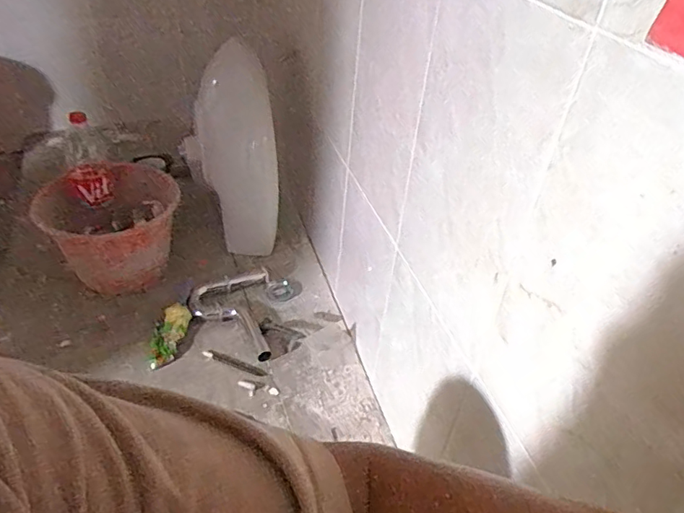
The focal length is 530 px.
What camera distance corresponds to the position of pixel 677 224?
344mm

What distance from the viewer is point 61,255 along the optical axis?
43.45 inches

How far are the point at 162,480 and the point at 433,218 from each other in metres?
0.539

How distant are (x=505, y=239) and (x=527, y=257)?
1.37 inches

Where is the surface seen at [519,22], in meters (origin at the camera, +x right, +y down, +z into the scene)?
(0.161, -0.213, 0.474)

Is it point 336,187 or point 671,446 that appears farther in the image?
point 336,187

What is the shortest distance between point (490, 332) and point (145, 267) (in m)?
0.816

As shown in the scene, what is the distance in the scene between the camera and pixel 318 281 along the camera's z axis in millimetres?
1220

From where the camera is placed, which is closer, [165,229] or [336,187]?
[165,229]

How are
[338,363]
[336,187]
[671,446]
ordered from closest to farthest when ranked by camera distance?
[671,446] < [338,363] < [336,187]

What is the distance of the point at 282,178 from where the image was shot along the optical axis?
126.9 centimetres

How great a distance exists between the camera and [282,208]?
1.303m

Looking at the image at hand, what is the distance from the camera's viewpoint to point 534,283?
1.646ft

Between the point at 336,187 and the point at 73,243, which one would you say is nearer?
the point at 73,243

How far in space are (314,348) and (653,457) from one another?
74.1 centimetres

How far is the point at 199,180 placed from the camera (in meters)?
1.346

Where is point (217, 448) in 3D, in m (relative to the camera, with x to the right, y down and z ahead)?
(-0.055, 0.085, 0.235)

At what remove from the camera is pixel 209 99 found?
1151 mm

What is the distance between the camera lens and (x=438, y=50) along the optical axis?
0.603 meters

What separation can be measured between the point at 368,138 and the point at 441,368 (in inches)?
15.82

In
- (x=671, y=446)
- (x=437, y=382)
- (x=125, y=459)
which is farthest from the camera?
(x=437, y=382)

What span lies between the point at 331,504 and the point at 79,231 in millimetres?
992

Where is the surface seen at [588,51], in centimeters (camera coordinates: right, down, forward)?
(18.8, -15.6, 39.7)
